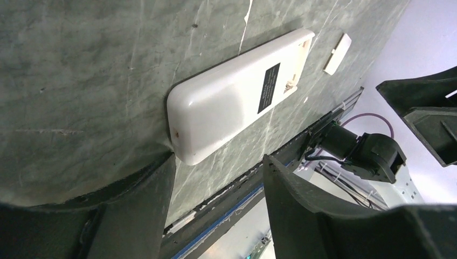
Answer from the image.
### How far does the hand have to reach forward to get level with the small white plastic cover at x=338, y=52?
180 mm.

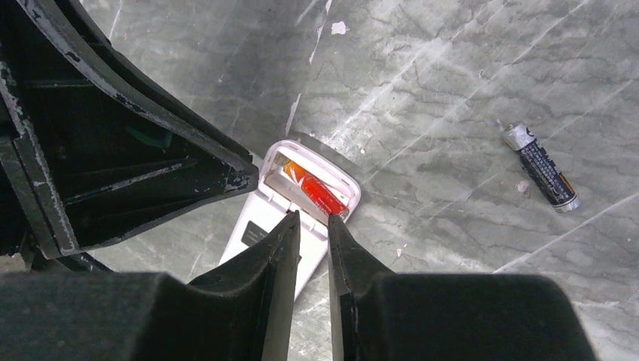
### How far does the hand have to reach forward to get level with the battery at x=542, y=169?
6 mm.

